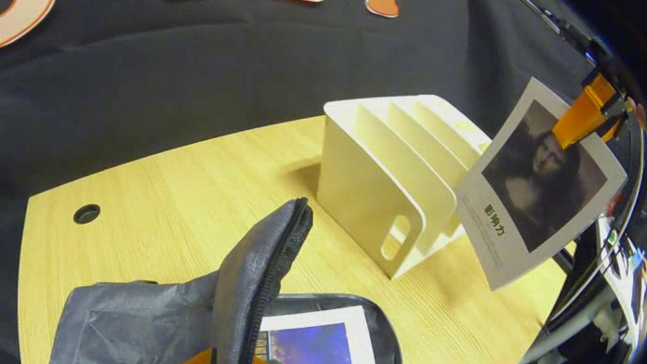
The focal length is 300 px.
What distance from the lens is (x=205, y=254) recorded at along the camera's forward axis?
1.328 feet

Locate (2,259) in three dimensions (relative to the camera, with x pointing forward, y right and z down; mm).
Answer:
(369, -749, 178)

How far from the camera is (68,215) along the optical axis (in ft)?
1.337

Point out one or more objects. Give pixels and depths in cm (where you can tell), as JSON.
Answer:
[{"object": "blue-covered book", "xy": [325, 359]}, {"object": "grey fabric schoolbag", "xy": [130, 337], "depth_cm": 23.3}, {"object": "pale wooden table", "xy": [149, 199], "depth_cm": 48.6}, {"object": "white slotted plastic bookshelf", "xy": [381, 169], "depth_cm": 39.4}, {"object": "portrait-covered white book", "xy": [534, 184]}]

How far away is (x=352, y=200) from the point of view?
0.472m

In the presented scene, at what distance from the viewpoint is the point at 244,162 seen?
63.7 centimetres

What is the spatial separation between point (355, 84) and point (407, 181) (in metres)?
0.541

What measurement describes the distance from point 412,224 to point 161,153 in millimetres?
562

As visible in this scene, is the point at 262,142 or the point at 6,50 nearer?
the point at 6,50

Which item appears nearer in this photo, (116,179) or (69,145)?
(69,145)

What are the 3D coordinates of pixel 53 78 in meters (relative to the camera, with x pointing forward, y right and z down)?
(0.345, -0.447, -0.253)

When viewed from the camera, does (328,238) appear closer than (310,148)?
Yes

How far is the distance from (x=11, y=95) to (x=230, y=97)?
47.6 centimetres

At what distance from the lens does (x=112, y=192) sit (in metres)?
0.484

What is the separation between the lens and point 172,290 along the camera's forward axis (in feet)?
0.991

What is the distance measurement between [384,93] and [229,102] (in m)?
0.577

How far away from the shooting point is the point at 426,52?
100.4 centimetres

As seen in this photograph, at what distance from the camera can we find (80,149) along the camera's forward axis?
1.520 ft
